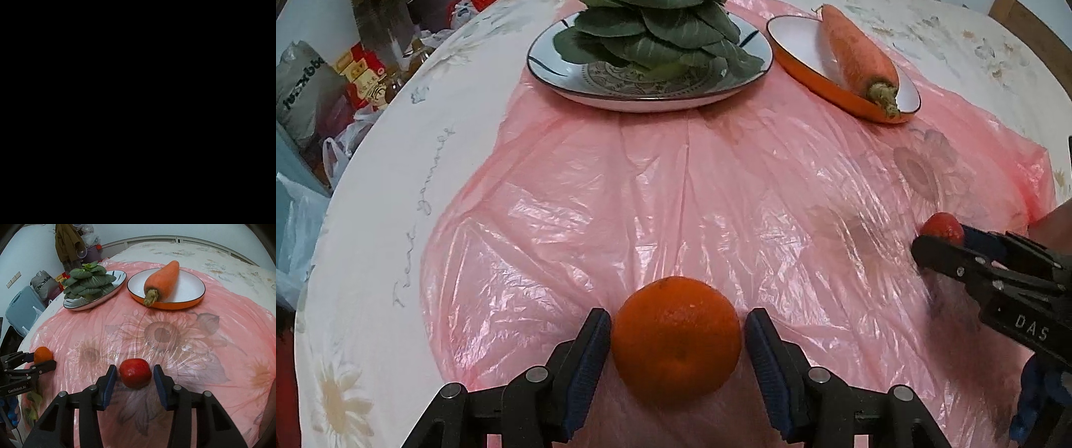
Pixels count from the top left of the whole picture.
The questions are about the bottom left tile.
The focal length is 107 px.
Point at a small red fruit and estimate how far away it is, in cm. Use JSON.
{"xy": [135, 373], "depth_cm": 9.9}
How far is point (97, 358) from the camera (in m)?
0.140
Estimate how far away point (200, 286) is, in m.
0.173
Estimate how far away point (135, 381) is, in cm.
10.0
